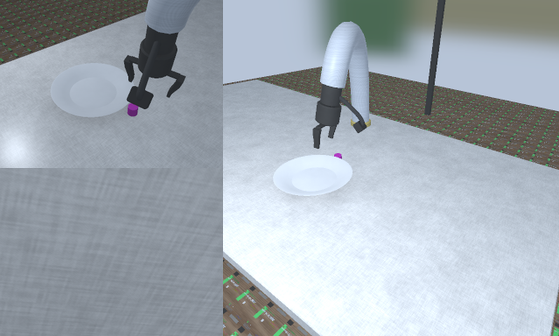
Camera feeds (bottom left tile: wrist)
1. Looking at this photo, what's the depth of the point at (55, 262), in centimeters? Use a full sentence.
From the lens, the point at (55, 262) is about 19 cm away.
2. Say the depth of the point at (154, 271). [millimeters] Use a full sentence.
The point at (154, 271) has a depth from the camera of 194 mm.
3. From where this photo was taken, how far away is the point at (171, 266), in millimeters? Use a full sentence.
From the lens, the point at (171, 266) is about 192 mm away.
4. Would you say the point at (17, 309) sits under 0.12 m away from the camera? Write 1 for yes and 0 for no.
0
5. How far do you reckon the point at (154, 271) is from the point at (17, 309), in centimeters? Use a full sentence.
Between the point at (154, 271) and the point at (17, 309), the distance is 5 cm.
